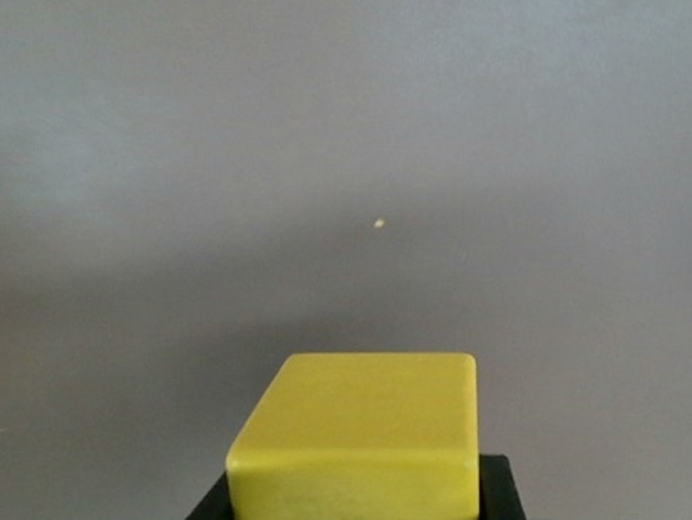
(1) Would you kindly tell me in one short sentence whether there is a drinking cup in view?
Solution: No, there is no drinking cup in view.
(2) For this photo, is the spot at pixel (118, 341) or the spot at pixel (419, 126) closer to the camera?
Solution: The spot at pixel (419, 126)
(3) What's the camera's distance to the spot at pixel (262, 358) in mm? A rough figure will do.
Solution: About 437 mm
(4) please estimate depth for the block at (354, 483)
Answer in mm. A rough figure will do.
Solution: About 127 mm
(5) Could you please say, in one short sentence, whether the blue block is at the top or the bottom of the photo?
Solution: The block is at the bottom of the photo, but it is yellow rather than blue.
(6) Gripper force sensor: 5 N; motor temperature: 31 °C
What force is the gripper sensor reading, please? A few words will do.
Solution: 5 N.
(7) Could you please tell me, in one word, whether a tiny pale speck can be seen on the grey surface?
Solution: Yes.
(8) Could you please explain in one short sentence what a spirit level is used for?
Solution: A spirit level is used to check whether a surface is perfectly horizontal or vertical.
